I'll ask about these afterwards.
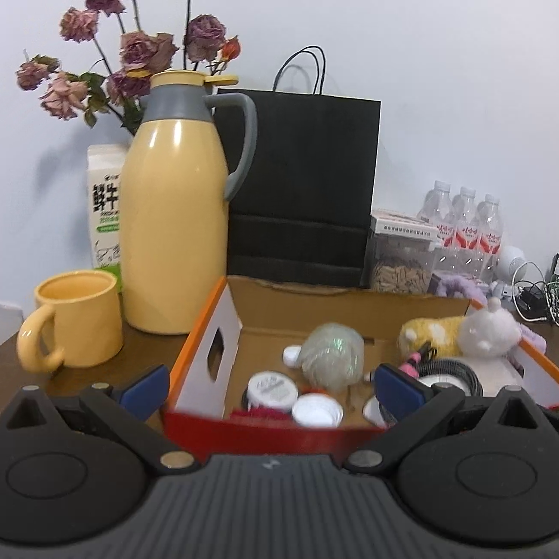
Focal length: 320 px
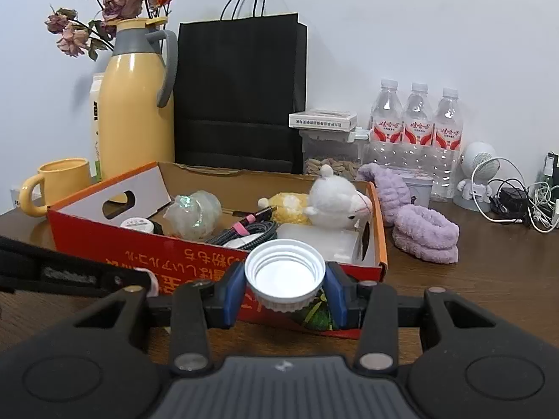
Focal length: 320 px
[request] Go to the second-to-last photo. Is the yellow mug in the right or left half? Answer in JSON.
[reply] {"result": "left"}
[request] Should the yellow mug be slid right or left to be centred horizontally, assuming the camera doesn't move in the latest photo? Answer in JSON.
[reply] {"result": "right"}
